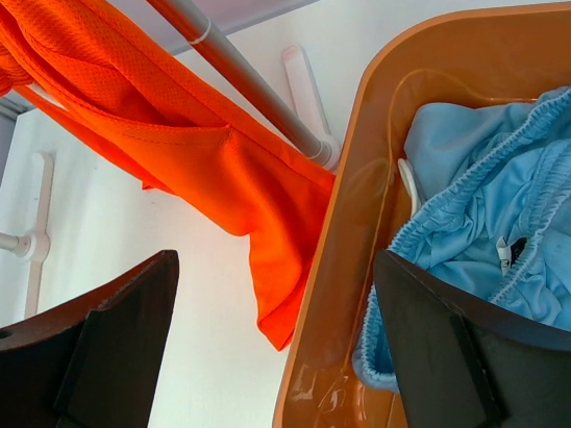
Q: Please report the distance between the lens and the spot at pixel (486, 235). [m] Round it.
A: 0.36 m
Q: Distance, the spot at pixel (258, 384) to the spot at pixel (83, 302) (m)? Round it.
A: 0.40 m
Q: Along the viewing direction, how far away is the spot at pixel (393, 83) (m)? Round it.
A: 0.35 m
Q: Please tell me whether the spot at pixel (132, 356) or the spot at pixel (258, 384) is farther from the camera.
A: the spot at pixel (258, 384)
Q: Tell me if the spot at pixel (83, 302) is nearer to the camera than 0.04 m. Return a boolean.
A: false
Q: If I'm looking through this camera, how far away is the spot at pixel (474, 219) (m)? Round it.
A: 0.36 m
Q: Between the spot at pixel (474, 219) and the spot at pixel (393, 83), how far is it (m)? Round it.
A: 0.14 m
